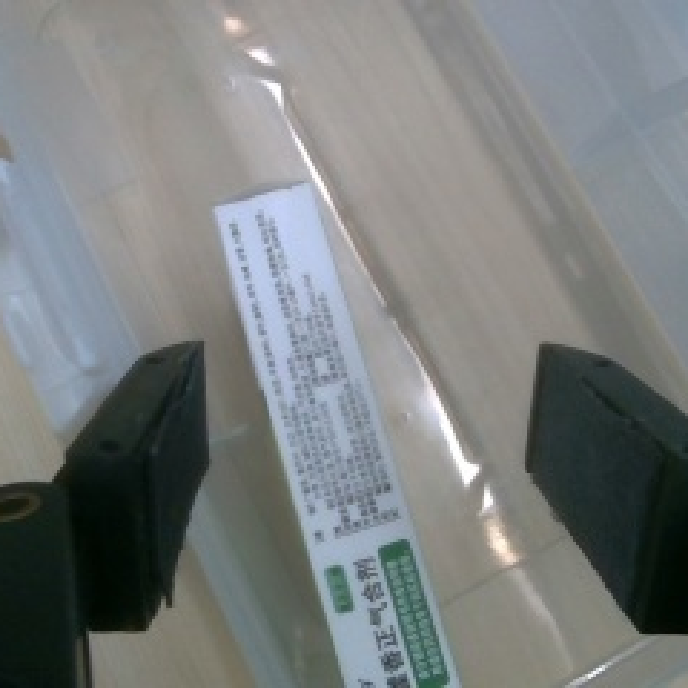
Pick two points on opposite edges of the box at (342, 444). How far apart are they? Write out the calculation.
Physical size ≈ 2.6 cm
Endpoints: (283, 461), (382, 433)
Size in the image = sqrt((382 - 283)^2 + (461 - 433)^2) = 103 px
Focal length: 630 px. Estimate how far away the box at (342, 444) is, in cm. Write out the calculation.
Distance = focal length * physical size / size in the image = 630 * 2.6 / 103 = 15.9 cm
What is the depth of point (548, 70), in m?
0.279
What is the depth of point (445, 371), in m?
0.257
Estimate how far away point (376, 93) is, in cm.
27.4
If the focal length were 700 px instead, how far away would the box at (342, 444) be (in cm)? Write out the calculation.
Distance = focal length * physical size / size in the image = 700 * 2.6 / 103 = 17.7 cm
